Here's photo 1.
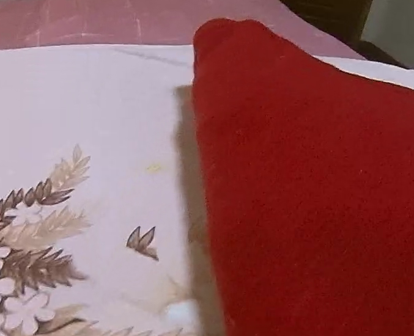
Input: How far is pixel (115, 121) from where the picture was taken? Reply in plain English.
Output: Looks like 30.8 centimetres.
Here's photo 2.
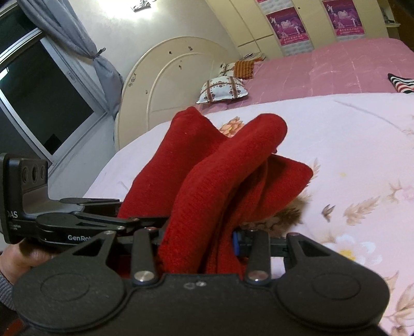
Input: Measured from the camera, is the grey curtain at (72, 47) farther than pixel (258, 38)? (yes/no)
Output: No.
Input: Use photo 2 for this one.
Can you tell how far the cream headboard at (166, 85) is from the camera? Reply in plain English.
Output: About 143.2 centimetres from the camera.
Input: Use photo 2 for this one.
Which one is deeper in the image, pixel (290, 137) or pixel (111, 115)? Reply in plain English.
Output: Pixel (111, 115), by depth.
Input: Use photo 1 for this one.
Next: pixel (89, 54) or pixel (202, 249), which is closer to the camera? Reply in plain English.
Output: It looks like pixel (202, 249) is nearer.
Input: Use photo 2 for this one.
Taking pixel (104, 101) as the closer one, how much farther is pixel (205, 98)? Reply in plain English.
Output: About 20.5 centimetres further away.
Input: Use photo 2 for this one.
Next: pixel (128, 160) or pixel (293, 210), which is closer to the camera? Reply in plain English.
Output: Should be pixel (293, 210).
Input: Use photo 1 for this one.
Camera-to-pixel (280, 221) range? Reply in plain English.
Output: The depth is 14.1 centimetres.
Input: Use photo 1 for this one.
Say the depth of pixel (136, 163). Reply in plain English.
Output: It's roughly 27.1 centimetres from the lens.
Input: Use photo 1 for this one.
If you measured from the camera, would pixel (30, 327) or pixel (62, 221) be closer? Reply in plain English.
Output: Pretty sure it's pixel (30, 327).
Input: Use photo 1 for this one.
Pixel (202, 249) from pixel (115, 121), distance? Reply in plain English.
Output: roughly 13.0 centimetres
